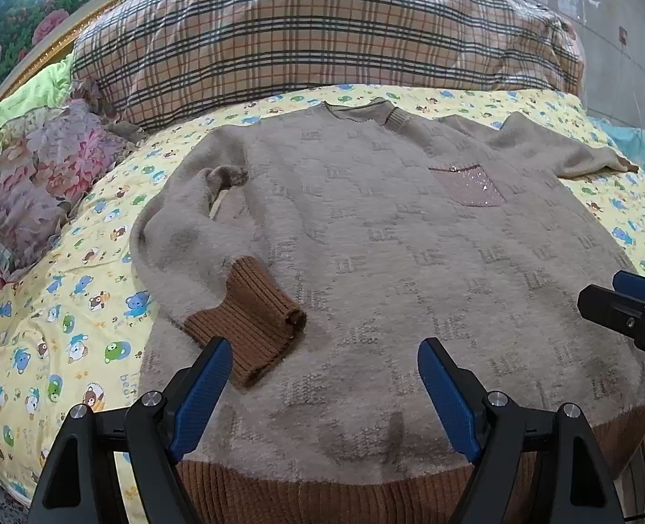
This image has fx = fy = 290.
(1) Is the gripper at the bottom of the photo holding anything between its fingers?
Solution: No, its fingers are open and nothing is gripped between them.
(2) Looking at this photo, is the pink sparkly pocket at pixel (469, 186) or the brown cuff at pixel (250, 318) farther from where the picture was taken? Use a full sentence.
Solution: Between the pink sparkly pocket at pixel (469, 186) and the brown cuff at pixel (250, 318), the object deeper in the scene is the pink sparkly pocket.
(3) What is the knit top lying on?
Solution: It is lying on a yellow sheet with a colourful cartoon print.
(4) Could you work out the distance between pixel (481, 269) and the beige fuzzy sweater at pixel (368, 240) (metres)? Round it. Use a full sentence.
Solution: Between pixel (481, 269) and the beige fuzzy sweater at pixel (368, 240), the distance is 0.10m.
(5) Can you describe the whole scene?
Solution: A greyish-beige knit top with brown ribbed trim is spread out on a yellow sheet printed with cartoon animals, with one sleeve folded in over its front. A plaid pillow lies behind it, and a ruffled floral item sits off to the left. Black gripper fingers with blue pads reach in from the bottom and the right edge.
